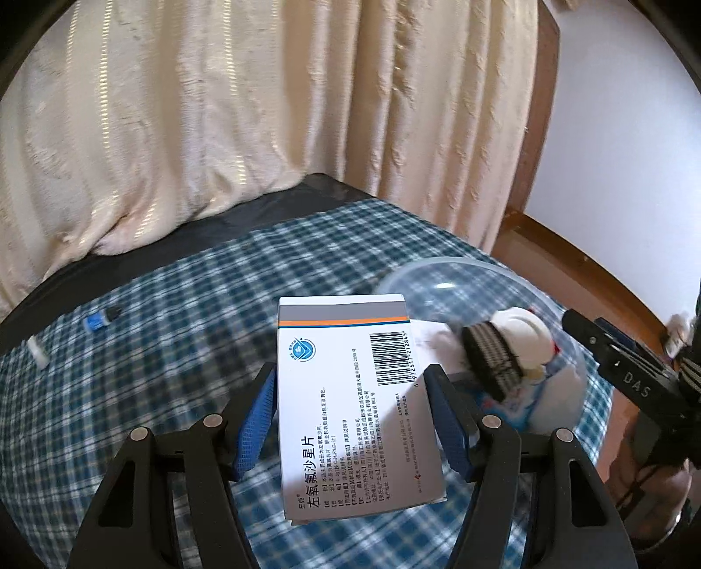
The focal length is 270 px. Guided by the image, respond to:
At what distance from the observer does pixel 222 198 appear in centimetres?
40.5

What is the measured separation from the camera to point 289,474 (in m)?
0.083

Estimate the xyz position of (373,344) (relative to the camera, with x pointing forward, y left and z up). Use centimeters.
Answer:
(11.9, -1.0, -2.1)

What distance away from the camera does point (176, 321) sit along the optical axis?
0.237 metres

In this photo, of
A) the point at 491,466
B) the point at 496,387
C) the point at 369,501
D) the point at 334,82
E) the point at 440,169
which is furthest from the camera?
the point at 440,169

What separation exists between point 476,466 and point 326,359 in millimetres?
73

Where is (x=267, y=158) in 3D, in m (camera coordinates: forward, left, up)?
(0.426, 0.151, 0.252)

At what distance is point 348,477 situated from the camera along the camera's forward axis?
8.5cm

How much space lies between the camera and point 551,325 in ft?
0.787

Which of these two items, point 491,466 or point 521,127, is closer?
point 491,466

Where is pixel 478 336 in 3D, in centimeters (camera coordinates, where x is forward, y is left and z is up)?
(17.8, -9.1, -2.8)

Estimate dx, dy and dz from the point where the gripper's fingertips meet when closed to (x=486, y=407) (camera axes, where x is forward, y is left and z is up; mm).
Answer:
(41, -100, -47)

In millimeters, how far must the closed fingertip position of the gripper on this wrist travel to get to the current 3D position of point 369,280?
177

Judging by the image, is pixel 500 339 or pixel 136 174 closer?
pixel 500 339

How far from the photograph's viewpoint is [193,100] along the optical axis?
24.1 centimetres

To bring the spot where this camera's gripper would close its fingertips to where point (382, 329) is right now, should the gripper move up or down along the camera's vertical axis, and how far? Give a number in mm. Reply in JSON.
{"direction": "up", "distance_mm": 20}

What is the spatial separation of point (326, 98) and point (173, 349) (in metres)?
0.500

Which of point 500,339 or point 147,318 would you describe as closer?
point 500,339

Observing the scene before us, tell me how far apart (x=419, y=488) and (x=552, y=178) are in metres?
2.508

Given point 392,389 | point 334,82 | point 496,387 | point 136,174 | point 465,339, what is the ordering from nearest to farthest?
point 392,389
point 496,387
point 465,339
point 136,174
point 334,82

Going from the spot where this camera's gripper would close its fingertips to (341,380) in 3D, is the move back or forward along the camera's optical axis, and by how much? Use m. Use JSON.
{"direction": "back", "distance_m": 0.023}

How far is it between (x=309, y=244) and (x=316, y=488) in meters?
0.304

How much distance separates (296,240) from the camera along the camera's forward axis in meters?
0.354

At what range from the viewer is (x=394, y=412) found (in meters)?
0.102

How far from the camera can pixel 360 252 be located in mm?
337

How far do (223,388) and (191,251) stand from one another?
0.229m

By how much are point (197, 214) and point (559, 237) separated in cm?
256.3
